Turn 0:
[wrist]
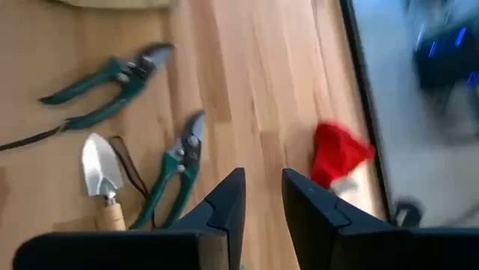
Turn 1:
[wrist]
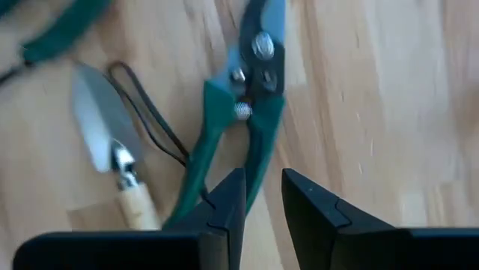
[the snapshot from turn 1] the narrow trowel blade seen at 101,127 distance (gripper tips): 11.2 cm
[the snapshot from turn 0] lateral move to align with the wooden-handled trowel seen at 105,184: left 16.4 cm
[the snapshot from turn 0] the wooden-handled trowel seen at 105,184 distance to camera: 26.4 cm
